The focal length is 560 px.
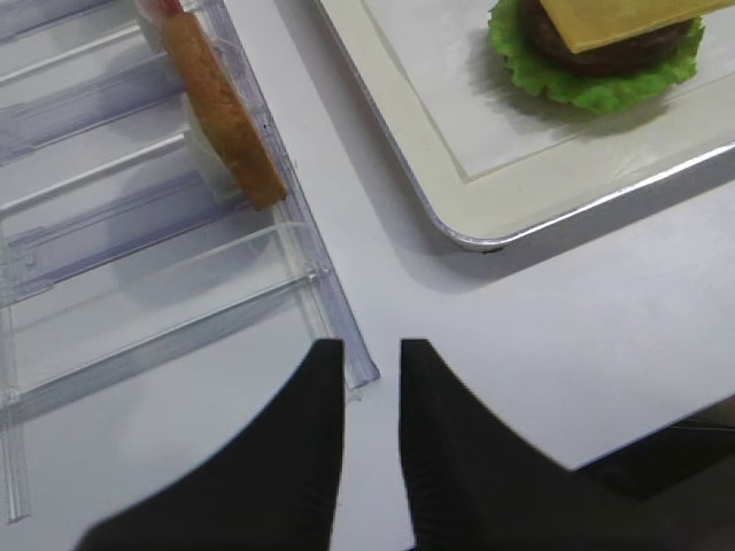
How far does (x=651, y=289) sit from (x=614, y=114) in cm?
10.5

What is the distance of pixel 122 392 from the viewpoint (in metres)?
0.283

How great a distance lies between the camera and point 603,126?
0.317 metres

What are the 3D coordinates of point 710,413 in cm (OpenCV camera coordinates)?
(15.1, 7.3, 25.0)

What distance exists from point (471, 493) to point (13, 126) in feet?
1.327

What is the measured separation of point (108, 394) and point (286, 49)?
0.236 m

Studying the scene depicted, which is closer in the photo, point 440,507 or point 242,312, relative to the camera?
point 440,507

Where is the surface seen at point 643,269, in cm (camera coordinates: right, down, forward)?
(13.7, 1.0, 28.2)

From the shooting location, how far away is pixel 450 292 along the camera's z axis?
28.8 cm

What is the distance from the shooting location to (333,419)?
9.6 centimetres

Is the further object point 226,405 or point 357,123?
point 357,123

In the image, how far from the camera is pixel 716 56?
1.080 feet

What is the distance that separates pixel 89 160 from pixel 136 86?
2.36 inches

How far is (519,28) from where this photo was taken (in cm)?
32.5

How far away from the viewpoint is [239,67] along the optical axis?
0.370 metres

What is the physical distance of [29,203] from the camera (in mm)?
340

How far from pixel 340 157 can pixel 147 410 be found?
0.559 ft

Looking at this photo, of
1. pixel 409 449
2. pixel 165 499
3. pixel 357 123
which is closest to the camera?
pixel 165 499

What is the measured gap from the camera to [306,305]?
0.293m

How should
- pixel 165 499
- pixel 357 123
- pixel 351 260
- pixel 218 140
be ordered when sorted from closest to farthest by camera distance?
1. pixel 165 499
2. pixel 218 140
3. pixel 351 260
4. pixel 357 123

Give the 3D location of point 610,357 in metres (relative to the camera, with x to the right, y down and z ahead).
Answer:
(0.113, 0.051, 0.265)
